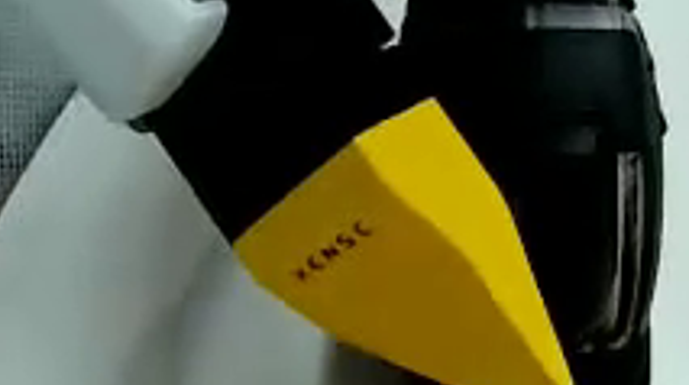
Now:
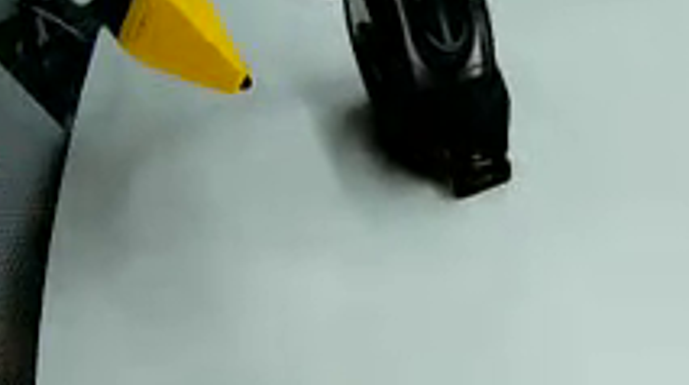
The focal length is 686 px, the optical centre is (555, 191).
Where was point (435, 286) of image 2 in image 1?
out of view
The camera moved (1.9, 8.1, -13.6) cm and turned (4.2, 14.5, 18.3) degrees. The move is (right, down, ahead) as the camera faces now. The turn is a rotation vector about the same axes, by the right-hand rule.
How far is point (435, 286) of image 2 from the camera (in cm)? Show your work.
Same point in image 1: out of view, so can't triangulate
Estimated depth ≈ 21.8 cm
